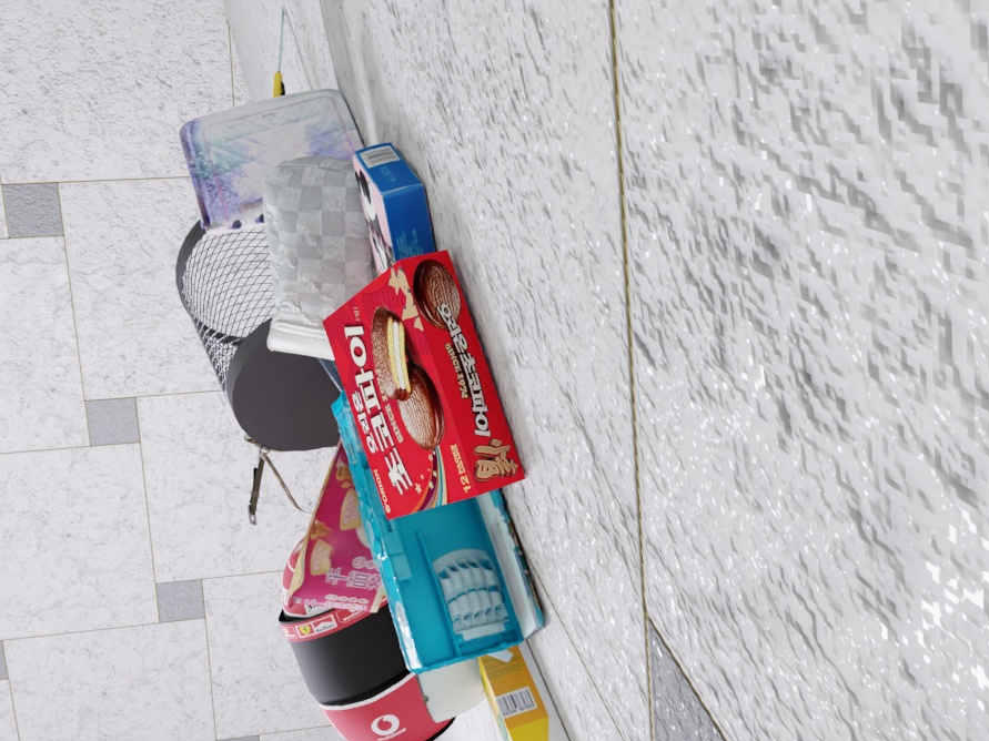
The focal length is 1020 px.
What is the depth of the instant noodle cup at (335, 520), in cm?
88.7
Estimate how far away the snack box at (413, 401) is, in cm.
68.6
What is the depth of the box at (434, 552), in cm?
76.7
